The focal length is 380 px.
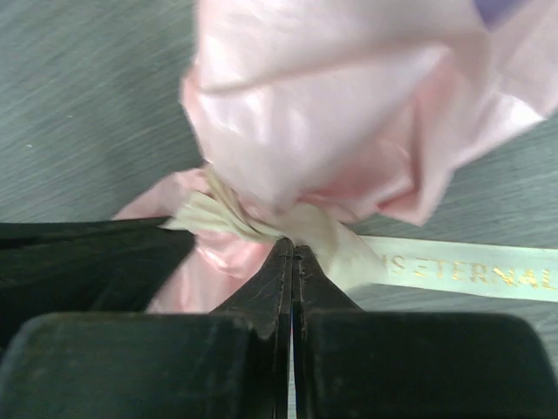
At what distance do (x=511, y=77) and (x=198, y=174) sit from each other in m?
0.13

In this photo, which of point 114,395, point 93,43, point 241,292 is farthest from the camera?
point 93,43

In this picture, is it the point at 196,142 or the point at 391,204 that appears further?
the point at 196,142

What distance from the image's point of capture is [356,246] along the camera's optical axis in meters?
0.17

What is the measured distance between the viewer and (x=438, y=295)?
17.9 centimetres

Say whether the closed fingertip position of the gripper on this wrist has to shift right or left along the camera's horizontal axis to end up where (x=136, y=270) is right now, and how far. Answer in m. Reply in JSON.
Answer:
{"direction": "left", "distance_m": 0.065}

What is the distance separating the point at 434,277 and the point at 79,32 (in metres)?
0.24

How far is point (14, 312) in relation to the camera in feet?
0.41

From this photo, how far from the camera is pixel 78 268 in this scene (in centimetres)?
13.9

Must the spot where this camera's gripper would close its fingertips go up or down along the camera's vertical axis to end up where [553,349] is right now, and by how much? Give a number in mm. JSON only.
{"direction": "down", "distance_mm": 47}

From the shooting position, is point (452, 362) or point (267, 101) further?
point (267, 101)

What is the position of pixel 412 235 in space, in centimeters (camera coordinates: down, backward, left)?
(1.2, -17.8, -6.5)

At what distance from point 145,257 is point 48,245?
35 millimetres

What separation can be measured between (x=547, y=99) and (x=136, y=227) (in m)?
0.17

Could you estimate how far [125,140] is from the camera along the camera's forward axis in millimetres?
231

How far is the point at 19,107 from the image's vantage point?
25.8 cm

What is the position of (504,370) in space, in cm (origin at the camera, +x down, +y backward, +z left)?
(1.4, -3.1, -1.9)

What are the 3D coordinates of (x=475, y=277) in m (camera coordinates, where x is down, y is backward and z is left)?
(0.032, -0.171, -0.092)

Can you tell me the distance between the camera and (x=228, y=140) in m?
0.12

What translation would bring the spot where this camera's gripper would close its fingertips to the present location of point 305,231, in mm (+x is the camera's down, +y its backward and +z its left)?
(-9, 0, -5)

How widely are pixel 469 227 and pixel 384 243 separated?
4.0 cm

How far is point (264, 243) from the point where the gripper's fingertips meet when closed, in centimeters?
1.6

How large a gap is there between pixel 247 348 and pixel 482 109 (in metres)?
0.13

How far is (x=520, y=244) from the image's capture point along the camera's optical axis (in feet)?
0.53

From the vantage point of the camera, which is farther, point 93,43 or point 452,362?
point 93,43

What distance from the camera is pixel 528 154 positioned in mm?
153

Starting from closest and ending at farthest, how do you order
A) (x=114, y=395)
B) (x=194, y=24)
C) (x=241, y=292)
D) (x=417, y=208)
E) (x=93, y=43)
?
(x=114, y=395)
(x=241, y=292)
(x=417, y=208)
(x=194, y=24)
(x=93, y=43)
